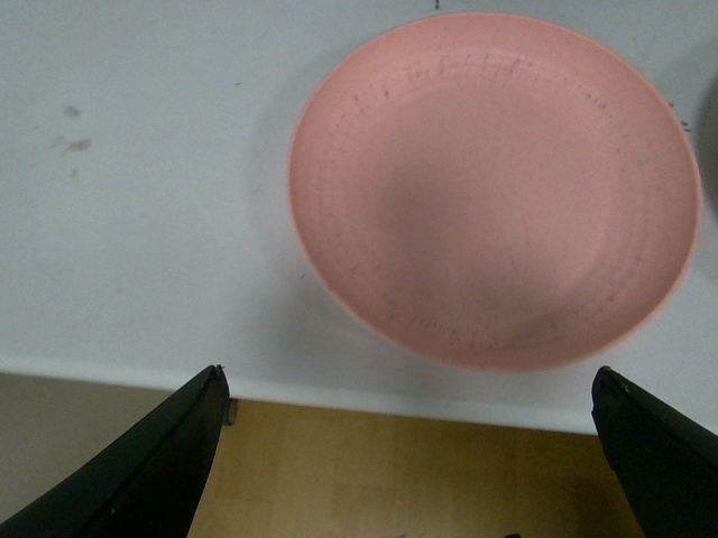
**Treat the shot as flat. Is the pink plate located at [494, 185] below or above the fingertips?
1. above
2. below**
1.

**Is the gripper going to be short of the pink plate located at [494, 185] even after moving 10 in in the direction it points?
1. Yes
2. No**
2.

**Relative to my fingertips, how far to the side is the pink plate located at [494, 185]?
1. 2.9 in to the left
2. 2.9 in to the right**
2.

